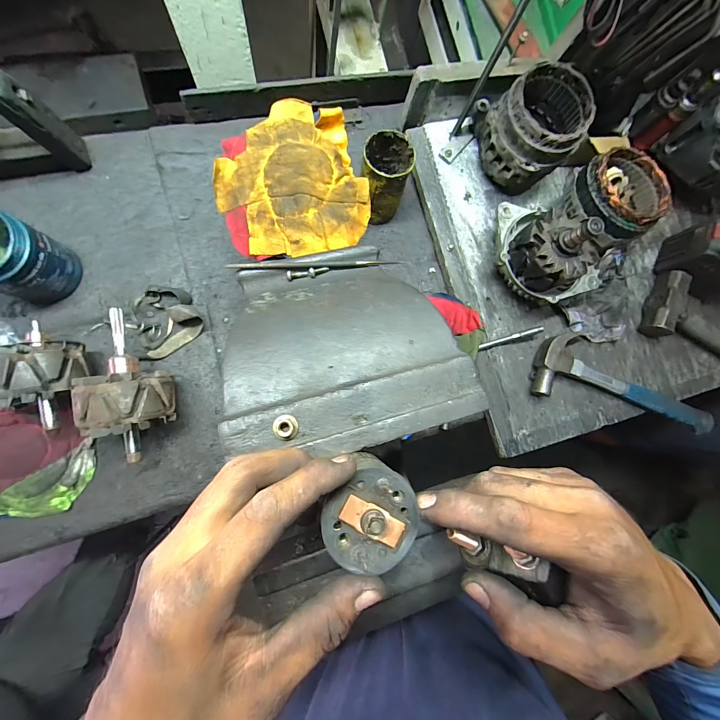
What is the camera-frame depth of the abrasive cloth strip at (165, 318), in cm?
44.8
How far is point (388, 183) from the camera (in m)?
0.451
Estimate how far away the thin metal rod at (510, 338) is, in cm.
49.8
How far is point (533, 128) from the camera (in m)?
0.419
